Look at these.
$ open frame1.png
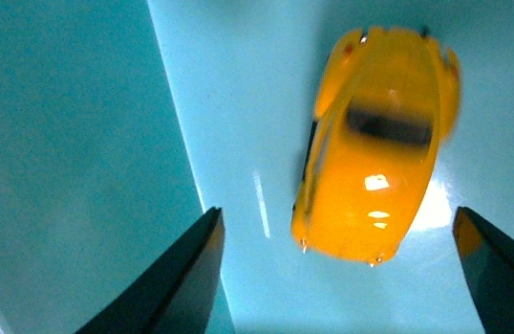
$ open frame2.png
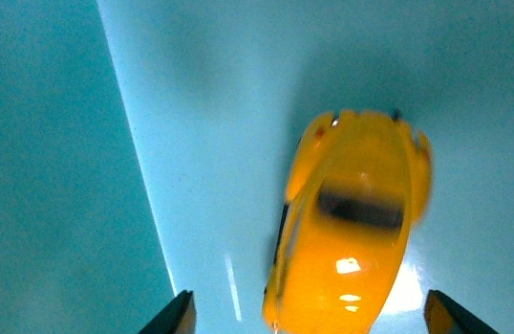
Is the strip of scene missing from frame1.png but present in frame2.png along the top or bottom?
Top.
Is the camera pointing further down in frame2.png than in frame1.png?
No.
